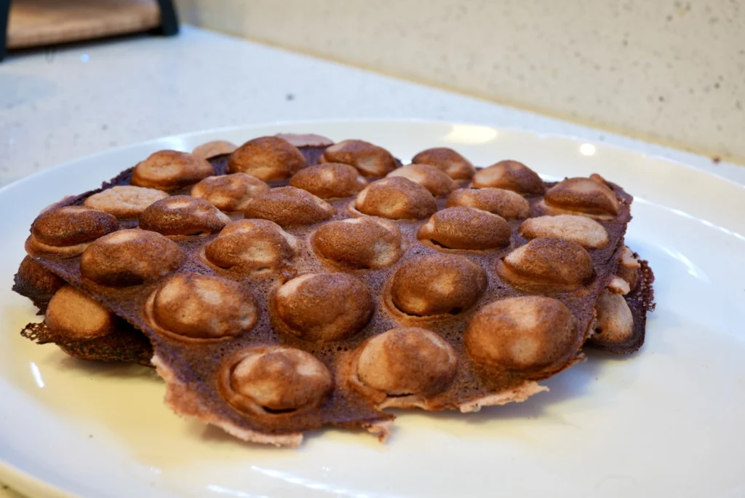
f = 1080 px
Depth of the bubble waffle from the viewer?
0.30 m
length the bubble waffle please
0.18 m
